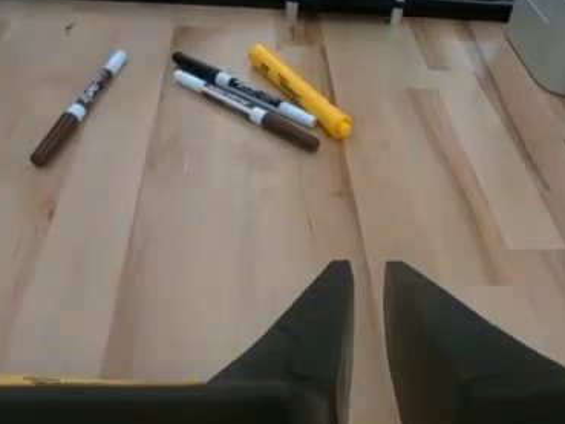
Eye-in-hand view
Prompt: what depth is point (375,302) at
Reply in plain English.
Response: Point (375,302) sits about 27.5 cm away.

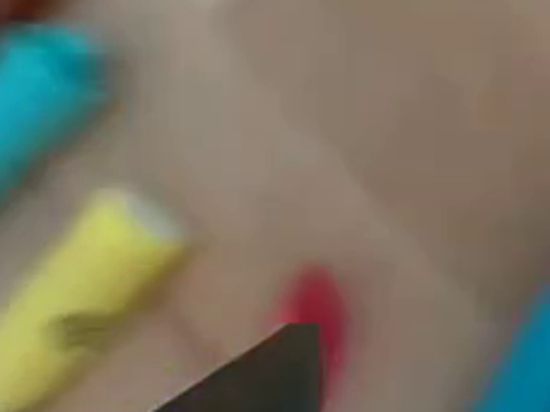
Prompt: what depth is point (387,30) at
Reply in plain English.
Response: Point (387,30) sits about 15.8 cm away.

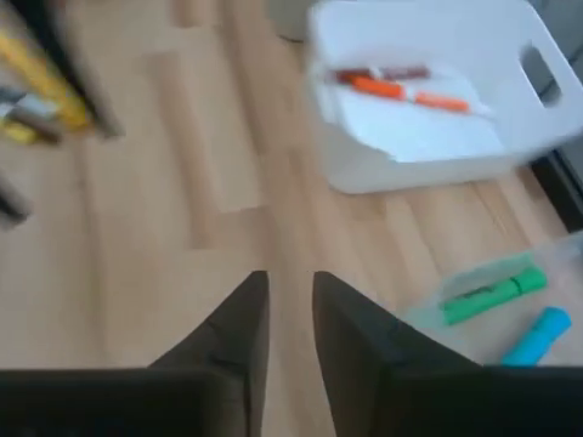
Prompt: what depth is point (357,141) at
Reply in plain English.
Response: Point (357,141) sits about 26.4 cm away.

